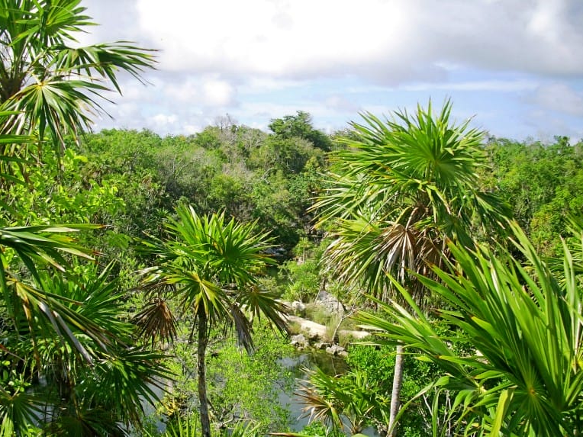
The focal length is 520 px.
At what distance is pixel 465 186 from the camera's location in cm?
645

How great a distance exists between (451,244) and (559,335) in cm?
66

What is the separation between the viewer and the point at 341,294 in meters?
16.6

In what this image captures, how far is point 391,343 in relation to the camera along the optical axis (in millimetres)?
2784

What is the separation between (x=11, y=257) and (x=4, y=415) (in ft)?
5.12

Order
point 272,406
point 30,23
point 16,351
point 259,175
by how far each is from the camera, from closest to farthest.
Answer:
point 30,23 < point 16,351 < point 272,406 < point 259,175

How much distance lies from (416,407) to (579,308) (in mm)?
5802

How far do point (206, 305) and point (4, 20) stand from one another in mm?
3268

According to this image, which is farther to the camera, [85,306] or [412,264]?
[412,264]

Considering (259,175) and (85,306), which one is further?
(259,175)

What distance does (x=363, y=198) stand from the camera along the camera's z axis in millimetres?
6123

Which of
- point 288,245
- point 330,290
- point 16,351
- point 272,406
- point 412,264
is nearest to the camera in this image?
point 16,351

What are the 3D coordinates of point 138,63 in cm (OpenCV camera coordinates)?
(-141, -143, 473)

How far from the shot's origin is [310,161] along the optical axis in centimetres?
3616

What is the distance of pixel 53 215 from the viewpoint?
5994 mm

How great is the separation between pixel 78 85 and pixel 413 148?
12.2ft

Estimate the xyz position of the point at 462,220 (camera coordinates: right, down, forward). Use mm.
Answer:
(2049, 18, 6248)

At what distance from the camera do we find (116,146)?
22294 millimetres

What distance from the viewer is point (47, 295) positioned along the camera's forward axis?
292 cm

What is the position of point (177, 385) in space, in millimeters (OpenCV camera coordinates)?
(-2240, 3280, 10091)

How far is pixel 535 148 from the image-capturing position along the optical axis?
26921 millimetres

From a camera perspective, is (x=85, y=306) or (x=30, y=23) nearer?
(x=30, y=23)

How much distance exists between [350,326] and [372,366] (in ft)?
38.0
